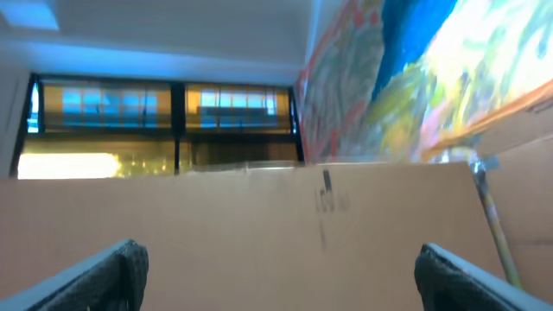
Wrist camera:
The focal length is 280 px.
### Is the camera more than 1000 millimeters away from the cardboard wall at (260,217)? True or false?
false

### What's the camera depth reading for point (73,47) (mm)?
2348 millimeters

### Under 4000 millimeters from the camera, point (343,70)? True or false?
true

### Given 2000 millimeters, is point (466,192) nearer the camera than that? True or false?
true

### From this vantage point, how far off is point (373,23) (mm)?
1809 millimeters

